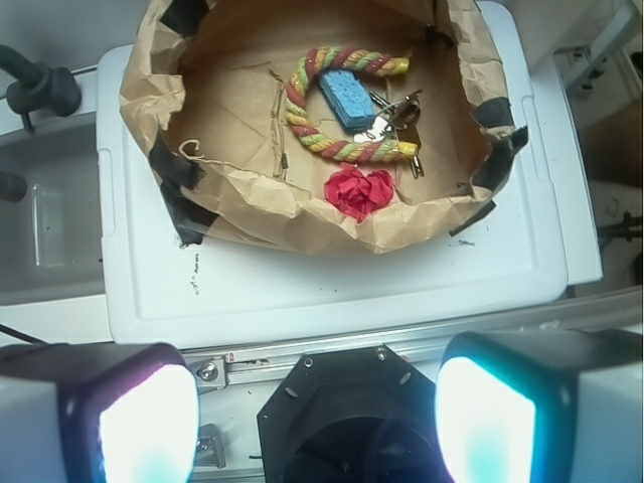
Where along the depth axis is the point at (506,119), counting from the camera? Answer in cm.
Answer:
18.5 cm or so.
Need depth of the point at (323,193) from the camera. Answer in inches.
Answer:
11.3 in, roughly.
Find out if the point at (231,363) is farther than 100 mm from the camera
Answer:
Yes.
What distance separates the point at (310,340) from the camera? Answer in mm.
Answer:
Close to 285 mm.
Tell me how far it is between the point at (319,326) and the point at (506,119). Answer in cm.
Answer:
Best guess: 20.3 cm.
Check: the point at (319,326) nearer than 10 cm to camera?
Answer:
No.
